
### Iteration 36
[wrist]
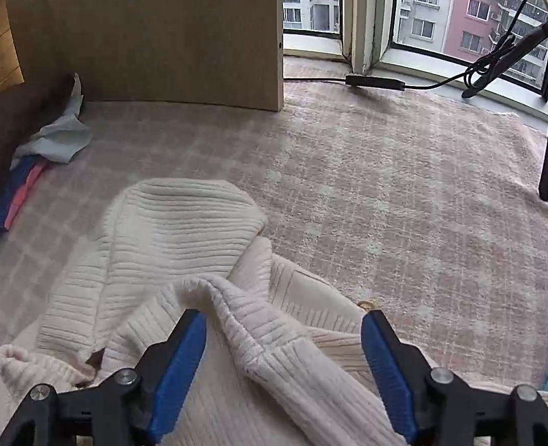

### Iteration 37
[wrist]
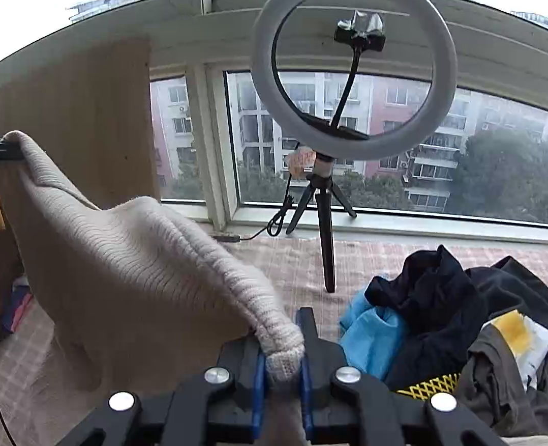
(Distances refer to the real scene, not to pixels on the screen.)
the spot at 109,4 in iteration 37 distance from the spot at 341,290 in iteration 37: 67 cm
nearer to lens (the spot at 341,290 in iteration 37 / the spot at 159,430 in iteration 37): the spot at 159,430 in iteration 37
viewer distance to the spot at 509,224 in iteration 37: 57 cm
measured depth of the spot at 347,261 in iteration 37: 55 cm
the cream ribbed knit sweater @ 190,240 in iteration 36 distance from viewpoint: 17 cm
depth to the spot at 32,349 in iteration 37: 40 cm
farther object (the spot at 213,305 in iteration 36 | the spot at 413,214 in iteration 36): the spot at 413,214 in iteration 36
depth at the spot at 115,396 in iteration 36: 6 cm
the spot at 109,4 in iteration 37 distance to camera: 42 cm
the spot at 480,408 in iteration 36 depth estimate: 6 cm
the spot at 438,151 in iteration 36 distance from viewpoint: 28 cm
